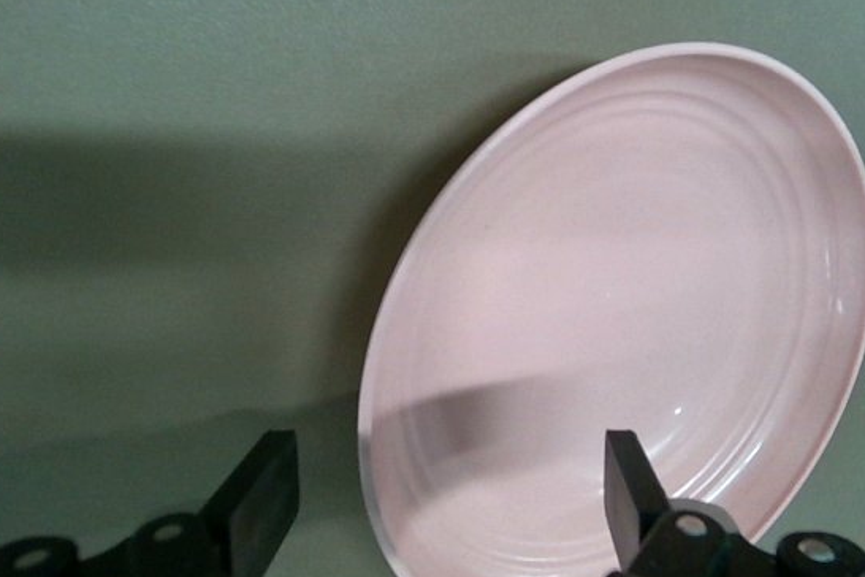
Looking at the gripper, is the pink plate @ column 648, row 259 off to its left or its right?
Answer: Right.
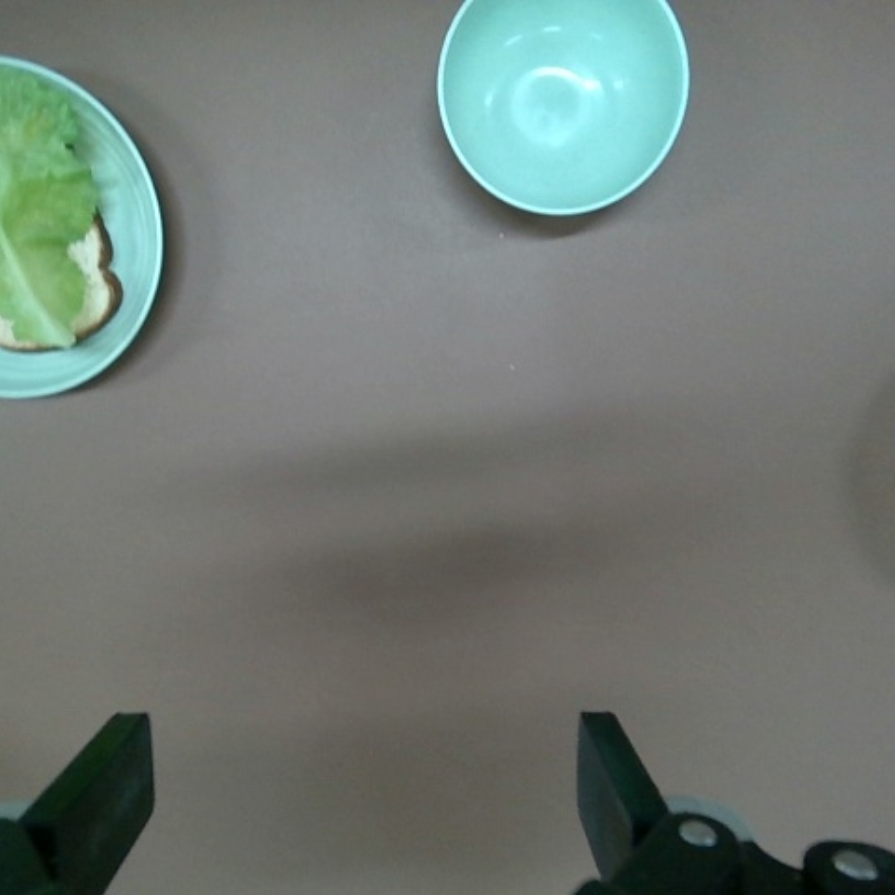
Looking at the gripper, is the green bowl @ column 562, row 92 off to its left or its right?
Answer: Right.
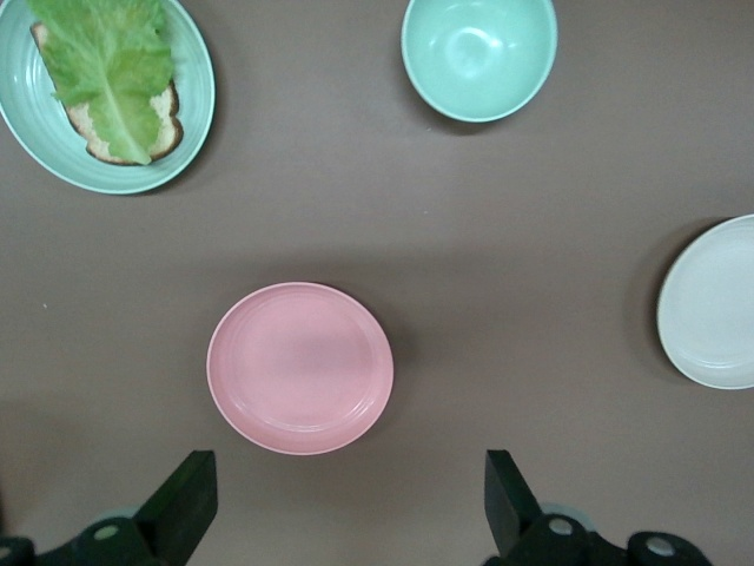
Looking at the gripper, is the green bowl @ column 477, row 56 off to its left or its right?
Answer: Right.
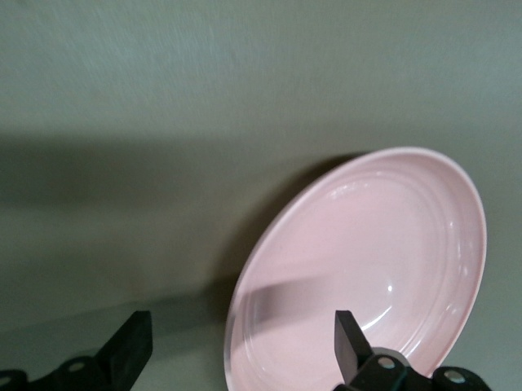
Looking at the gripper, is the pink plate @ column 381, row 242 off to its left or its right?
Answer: Right.
